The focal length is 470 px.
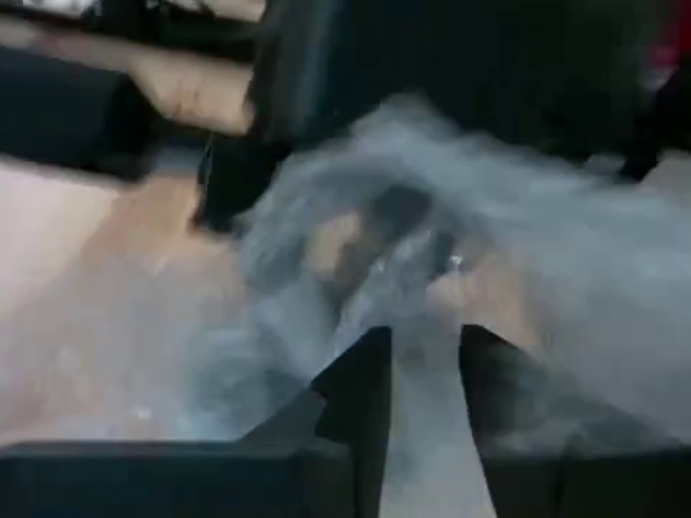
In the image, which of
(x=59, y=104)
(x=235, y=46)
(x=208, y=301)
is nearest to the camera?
(x=59, y=104)

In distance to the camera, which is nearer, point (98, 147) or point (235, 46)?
point (98, 147)

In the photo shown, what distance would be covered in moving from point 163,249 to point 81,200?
7.2 cm

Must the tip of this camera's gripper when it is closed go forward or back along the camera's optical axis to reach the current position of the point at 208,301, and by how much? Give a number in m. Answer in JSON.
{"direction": "forward", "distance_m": 0.191}

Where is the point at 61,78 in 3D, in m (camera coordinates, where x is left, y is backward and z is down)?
(0.059, -0.103, -0.038)

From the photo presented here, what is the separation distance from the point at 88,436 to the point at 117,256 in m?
0.116

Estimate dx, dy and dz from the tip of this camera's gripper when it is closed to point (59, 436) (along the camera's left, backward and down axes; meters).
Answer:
(0.157, -0.127, 0.066)

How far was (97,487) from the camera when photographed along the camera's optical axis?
1.45 inches

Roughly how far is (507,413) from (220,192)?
0.087 meters

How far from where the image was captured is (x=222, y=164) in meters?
0.122

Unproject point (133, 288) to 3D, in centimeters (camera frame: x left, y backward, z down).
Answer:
(12.9, -29.6, 1.8)

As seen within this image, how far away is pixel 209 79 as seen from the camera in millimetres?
465

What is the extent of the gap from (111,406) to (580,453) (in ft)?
0.820

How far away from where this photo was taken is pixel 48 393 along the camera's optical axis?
24.8 cm

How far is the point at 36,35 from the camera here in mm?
462

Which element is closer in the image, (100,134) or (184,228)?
(100,134)

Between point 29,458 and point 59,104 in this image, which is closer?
point 29,458

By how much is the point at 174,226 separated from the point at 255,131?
0.761ft

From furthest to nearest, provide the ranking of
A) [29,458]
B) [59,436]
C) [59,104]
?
[59,436] → [59,104] → [29,458]

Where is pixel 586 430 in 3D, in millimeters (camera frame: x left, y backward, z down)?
(-31, -58, 22)

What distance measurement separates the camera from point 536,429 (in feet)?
0.210

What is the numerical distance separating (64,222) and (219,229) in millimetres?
246

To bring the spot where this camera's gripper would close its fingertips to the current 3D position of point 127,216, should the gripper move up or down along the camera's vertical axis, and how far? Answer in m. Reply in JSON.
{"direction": "up", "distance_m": 0.050}

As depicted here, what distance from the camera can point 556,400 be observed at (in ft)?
0.217

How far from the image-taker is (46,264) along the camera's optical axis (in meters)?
0.298

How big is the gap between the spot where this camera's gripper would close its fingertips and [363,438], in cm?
4.9

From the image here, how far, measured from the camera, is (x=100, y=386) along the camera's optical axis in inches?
9.98
